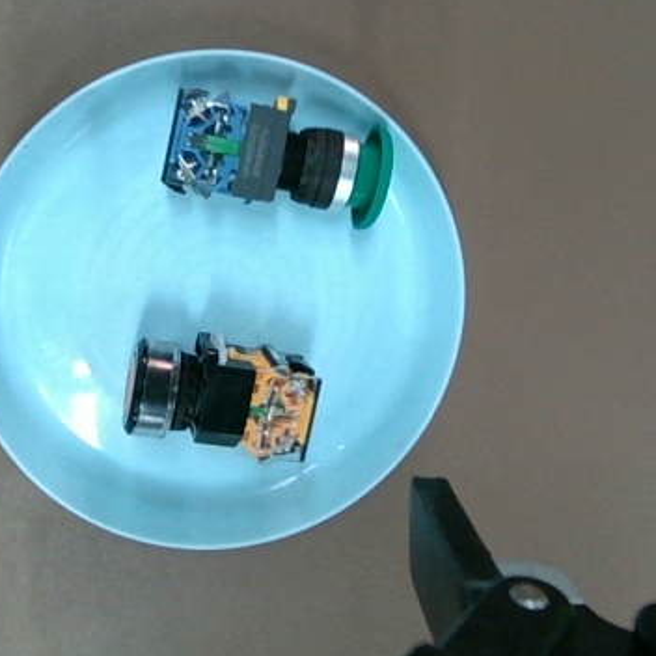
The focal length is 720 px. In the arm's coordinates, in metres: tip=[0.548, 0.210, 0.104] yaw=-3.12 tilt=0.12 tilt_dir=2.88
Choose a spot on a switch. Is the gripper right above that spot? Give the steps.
Switch: pixel (226, 397)
Going straight down, the gripper lands at: (186, 370)
Offset right in the picture ≈ 0.013 m
Offset up in the picture ≈ -0.009 m
Picture right, in the arm's axes = (cos(yaw), sin(yaw)) = (cos(-3.12), sin(-3.12)) = (-1.000, -0.022)
Picture up, in the arm's axes = (-sin(yaw), cos(yaw)) = (0.022, -1.000)
Move = offset right * picture right + offset up * picture up = 0.013 * (-1.000, -0.022) + (-0.009) * (0.022, -1.000) = (-0.013, 0.009) m
Target = tip + move = (0.548, 0.210) + (-0.013, 0.009) = (0.535, 0.219) m
Distance to move = sqrt((-0.013)^2 + 0.009^2) = 0.016 m
Lined up (within 0.02 m)? 0.016 < 0.02, so yes
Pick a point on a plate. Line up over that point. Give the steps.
Plate: pixel (36, 291)
Going straight down, the gripper lands at: (186, 370)
Offset right in the picture ≈ -0.054 m
Offset up in the picture ≈ 0.025 m
Picture right, in the arm's axes = (cos(yaw), sin(yaw)) = (cos(-3.12), sin(-3.12)) = (-1.000, -0.022)
Picture up, in the arm's axes = (-sin(yaw), cos(yaw)) = (0.022, -1.000)
Move = offset right * picture right + offset up * picture up = -0.054 * (-1.000, -0.022) + 0.025 * (0.022, -1.000) = (0.055, -0.024) m
Target = tip + move = (0.548, 0.210) + (0.055, -0.024) = (0.603, 0.186) m
Distance to move = sqrt(0.055^2 + (-0.024)^2) = 0.060 m
Lined up before the move (within 0.02 m)? 0.060 >= 0.02, so no
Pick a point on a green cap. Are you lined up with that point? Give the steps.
Green cap: pixel (373, 177)
Going straight down, the gripper lands at: (186, 370)
Offset right in the picture ≈ 0.067 m
Offset up in the picture ≈ 0.066 m
Picture right, in the arm's axes = (cos(yaw), sin(yaw)) = (cos(-3.12), sin(-3.12)) = (-1.000, -0.022)
Picture up, in the arm's axes = (-sin(yaw), cos(yaw)) = (0.022, -1.000)
Move = offset right * picture right + offset up * picture up = 0.067 * (-1.000, -0.022) + 0.066 * (0.022, -1.000) = (-0.066, -0.067) m
Target = tip + move = (0.548, 0.210) + (-0.066, -0.067) = (0.482, 0.143) m
Distance to move = sqrt((-0.066)^2 + (-0.067)^2) = 0.094 m
Lined up (within 0.02 m)? 0.094 >= 0.02, so no
